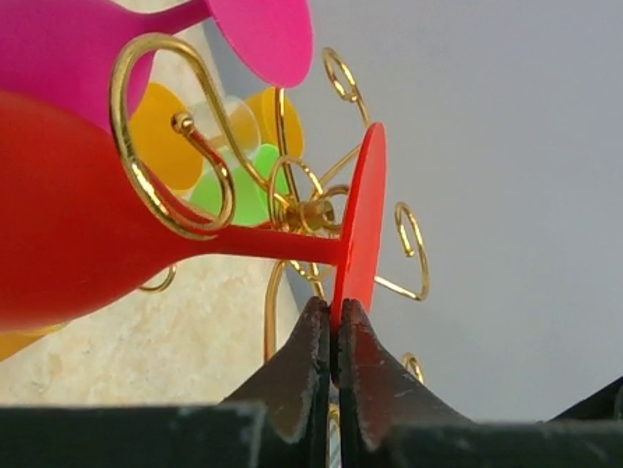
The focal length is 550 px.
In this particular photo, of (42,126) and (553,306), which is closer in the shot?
(42,126)

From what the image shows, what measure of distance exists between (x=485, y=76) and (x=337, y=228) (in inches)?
23.10

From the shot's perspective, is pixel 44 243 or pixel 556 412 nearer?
pixel 44 243

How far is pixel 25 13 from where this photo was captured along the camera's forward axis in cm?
21.5

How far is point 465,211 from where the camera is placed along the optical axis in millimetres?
785

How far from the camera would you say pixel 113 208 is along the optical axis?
0.481 ft

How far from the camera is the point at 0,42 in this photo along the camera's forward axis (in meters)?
0.21

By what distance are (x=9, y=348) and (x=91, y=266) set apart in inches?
13.35

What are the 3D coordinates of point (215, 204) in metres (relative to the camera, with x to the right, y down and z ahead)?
(-0.095, -0.029, 0.552)

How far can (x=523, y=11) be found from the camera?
693mm

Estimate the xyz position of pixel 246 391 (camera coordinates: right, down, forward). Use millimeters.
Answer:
(-10, 25, 85)

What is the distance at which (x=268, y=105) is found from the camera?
1.953ft

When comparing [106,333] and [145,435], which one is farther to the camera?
[106,333]

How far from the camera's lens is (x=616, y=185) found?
69.5 centimetres

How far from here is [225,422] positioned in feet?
0.11

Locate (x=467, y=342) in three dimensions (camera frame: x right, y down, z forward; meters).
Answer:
(0.242, 0.169, 0.835)

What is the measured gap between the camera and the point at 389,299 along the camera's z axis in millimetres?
870

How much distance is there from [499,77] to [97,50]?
62.4cm

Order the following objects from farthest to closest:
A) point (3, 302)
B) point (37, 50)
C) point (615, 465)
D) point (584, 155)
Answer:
point (584, 155) > point (37, 50) > point (3, 302) > point (615, 465)

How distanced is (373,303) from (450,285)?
0.427 feet

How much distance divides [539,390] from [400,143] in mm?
429

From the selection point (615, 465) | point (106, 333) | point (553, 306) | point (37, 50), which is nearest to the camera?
point (615, 465)
